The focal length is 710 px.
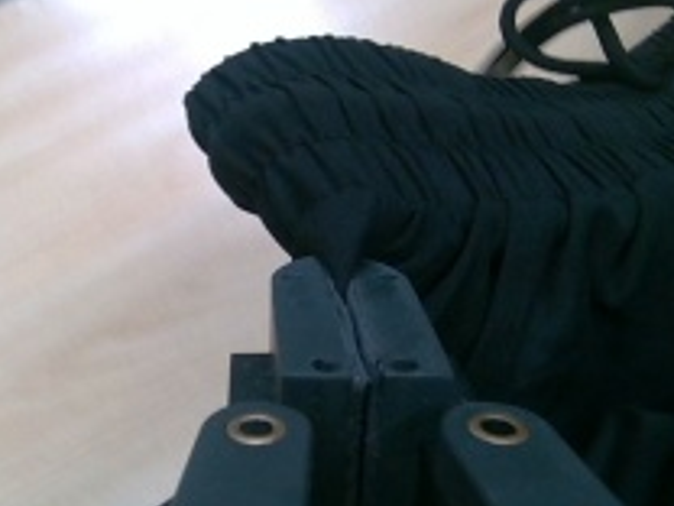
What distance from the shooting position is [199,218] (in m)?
0.270

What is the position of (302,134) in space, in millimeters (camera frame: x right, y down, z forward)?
(-7, -23, 139)

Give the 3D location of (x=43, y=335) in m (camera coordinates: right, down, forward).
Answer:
(-0.102, 0.029, 0.234)

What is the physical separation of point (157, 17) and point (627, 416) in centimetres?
29.2

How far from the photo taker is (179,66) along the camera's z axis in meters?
0.333

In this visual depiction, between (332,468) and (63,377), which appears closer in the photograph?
(332,468)

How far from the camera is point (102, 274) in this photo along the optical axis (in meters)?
0.252

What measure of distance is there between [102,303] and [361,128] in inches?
5.59

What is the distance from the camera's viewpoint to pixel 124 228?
26.6 centimetres

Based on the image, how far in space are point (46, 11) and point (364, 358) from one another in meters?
0.347

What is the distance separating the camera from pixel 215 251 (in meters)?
0.260

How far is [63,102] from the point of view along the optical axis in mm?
314

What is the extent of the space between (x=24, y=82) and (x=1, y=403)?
0.173m

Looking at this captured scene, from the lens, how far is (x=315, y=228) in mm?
128

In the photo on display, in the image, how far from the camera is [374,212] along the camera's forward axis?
13.3 centimetres

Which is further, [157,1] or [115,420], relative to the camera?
[157,1]

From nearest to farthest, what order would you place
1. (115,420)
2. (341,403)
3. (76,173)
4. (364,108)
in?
(341,403)
(364,108)
(115,420)
(76,173)

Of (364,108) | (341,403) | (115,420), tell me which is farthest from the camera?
(115,420)

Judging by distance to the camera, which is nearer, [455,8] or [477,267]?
[477,267]

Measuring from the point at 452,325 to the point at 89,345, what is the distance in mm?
138

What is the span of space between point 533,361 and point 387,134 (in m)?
0.059

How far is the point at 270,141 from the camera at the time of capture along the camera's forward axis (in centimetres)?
14.0

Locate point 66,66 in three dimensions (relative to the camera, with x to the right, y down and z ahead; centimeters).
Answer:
(-13.1, -9.1, 33.2)
